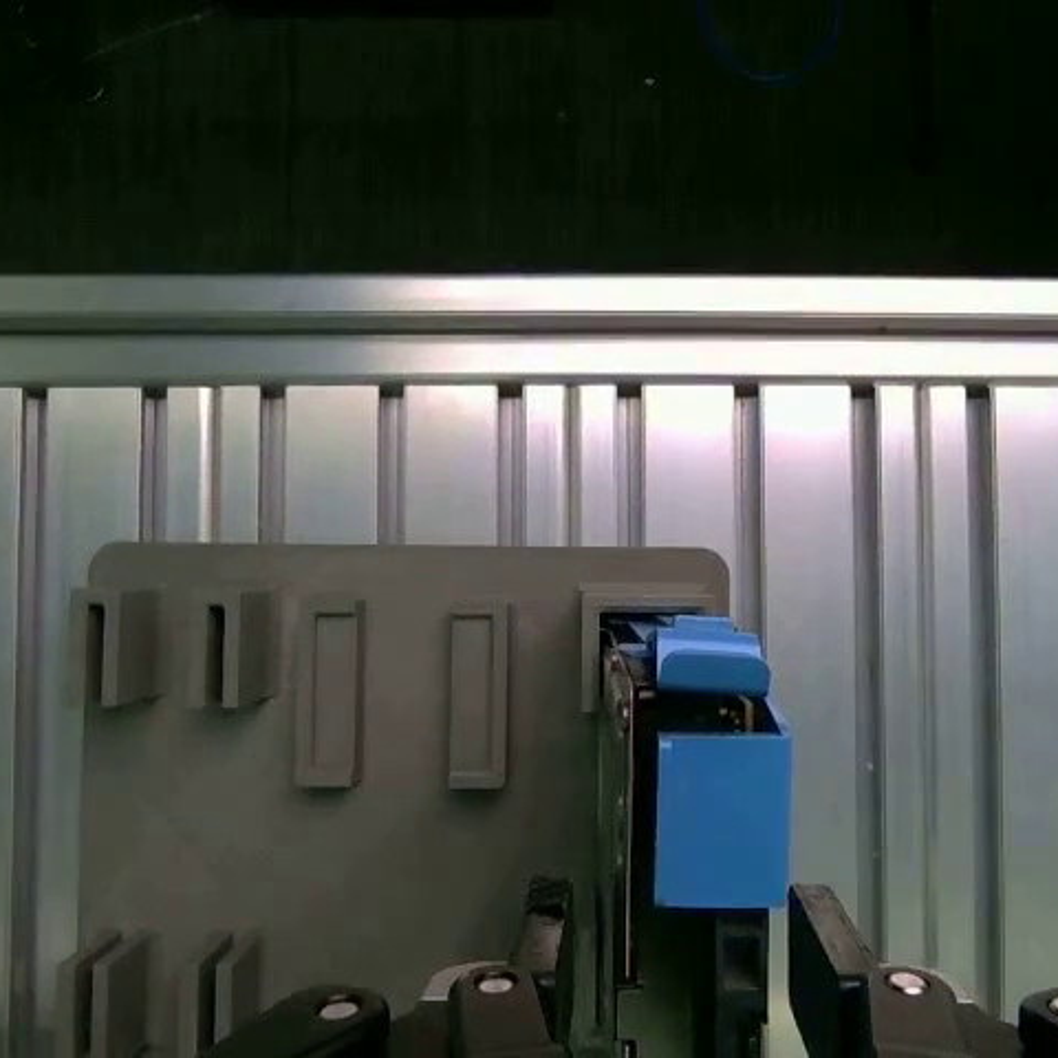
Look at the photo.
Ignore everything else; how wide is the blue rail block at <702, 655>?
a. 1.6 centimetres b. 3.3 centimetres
a
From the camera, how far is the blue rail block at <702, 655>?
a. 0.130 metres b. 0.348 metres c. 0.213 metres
a
